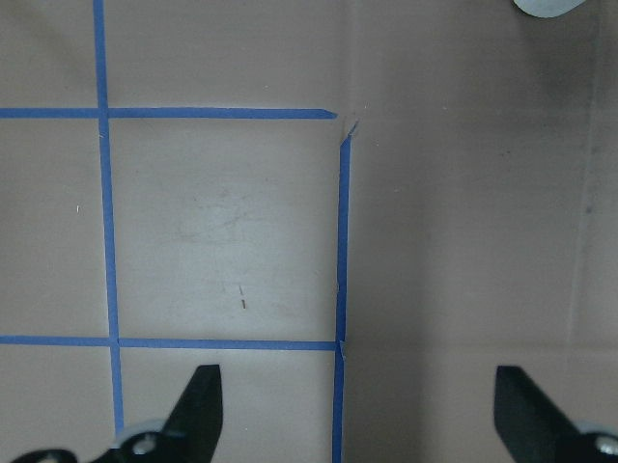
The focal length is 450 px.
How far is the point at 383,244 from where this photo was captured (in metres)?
0.456

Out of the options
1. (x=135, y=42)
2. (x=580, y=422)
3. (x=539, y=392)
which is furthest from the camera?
(x=580, y=422)

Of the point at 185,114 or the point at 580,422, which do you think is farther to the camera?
the point at 580,422

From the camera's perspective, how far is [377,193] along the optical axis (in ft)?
1.474

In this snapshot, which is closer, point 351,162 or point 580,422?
point 351,162

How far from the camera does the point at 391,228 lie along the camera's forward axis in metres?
0.454

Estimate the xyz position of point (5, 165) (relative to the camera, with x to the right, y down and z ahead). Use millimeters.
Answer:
(-312, -66, 451)

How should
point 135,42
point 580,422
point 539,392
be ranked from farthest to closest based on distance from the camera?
point 580,422, point 135,42, point 539,392

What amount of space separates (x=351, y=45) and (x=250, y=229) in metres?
0.206

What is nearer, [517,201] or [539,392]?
[539,392]

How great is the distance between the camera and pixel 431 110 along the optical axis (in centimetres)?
43.8

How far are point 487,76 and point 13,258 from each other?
1.688 ft

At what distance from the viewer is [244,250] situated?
45.9 cm

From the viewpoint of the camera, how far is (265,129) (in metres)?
0.443

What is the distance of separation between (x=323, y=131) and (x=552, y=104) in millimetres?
226

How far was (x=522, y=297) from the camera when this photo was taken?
46.0cm

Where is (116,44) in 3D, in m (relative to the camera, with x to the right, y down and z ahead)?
(-0.192, -0.181, 0.434)

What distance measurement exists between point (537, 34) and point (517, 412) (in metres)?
0.415

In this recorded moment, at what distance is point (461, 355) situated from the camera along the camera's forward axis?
0.470m

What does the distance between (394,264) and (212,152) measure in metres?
0.216

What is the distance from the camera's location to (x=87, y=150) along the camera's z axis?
0.448m

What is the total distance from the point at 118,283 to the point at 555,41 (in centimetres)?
49.8

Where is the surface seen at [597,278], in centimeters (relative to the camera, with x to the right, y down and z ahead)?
(29.1, 4.9, 45.6)
